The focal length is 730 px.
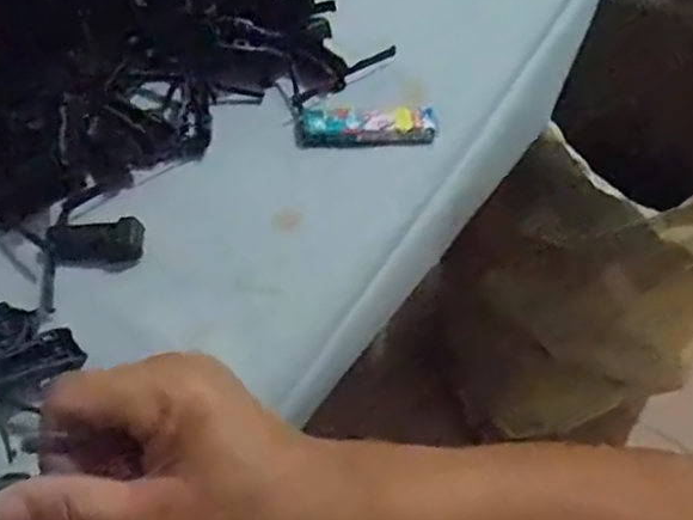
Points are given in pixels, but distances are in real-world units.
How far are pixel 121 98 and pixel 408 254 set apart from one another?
18.7 cm

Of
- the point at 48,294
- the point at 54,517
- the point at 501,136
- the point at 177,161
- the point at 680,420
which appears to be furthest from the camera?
the point at 680,420

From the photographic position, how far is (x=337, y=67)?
46.3 cm

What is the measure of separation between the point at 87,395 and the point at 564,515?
0.201 m

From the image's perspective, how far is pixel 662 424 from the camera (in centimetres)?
98.2

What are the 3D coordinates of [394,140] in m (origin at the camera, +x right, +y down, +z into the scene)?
(0.028, -0.071, 0.436)

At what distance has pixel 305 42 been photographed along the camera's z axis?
45.4 centimetres

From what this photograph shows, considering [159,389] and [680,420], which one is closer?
[159,389]

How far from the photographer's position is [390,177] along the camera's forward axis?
0.439 meters

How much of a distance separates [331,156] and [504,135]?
0.137 metres

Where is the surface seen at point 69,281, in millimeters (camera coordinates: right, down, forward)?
(-142, 11, 364)

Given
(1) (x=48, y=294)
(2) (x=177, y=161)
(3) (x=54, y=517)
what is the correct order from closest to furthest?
1. (3) (x=54, y=517)
2. (1) (x=48, y=294)
3. (2) (x=177, y=161)

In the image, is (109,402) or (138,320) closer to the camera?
(109,402)

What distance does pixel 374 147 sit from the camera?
1.437 ft

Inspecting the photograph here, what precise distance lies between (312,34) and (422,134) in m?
0.096

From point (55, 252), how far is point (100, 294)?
0.034m

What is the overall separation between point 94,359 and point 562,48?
0.385 m

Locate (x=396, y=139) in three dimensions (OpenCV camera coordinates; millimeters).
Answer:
(29, -72, 435)

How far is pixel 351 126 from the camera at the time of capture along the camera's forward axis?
43.3 cm

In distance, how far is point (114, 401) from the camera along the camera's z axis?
232 millimetres

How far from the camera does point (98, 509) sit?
223mm

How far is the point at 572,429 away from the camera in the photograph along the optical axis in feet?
2.960

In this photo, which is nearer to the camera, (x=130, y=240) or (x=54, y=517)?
(x=54, y=517)
